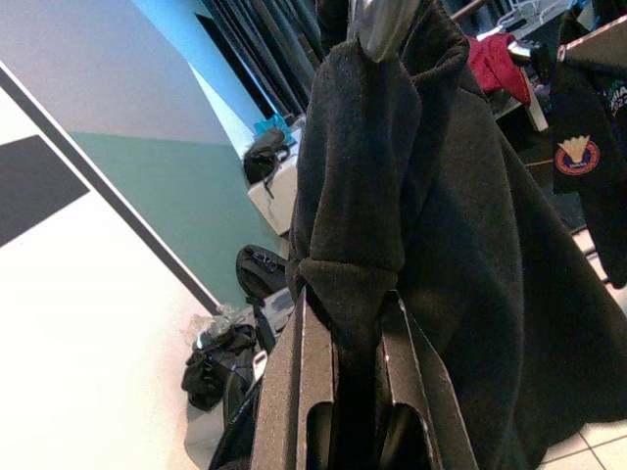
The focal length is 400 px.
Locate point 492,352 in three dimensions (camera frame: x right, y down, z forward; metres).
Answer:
(0.044, 0.030, 0.100)

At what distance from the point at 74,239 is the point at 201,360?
1.493 feet

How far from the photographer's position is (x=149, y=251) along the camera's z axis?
1231 millimetres

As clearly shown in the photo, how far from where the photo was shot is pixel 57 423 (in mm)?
757

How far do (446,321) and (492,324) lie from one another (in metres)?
0.012

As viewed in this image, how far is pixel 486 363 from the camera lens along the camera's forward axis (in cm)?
10.0

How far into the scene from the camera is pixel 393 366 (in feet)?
0.225

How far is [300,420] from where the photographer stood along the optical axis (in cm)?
6.2

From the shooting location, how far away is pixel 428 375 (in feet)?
0.230

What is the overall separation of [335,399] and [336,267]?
0.079 feet

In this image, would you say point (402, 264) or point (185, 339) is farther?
point (185, 339)

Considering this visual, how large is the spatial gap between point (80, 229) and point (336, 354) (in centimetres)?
116.7

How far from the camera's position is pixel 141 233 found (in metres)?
1.248

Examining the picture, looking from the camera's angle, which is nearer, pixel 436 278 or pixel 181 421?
pixel 436 278

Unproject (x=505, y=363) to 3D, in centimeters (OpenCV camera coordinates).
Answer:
(4.7, 3.2, 9.9)

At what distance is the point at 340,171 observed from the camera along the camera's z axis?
0.255 feet
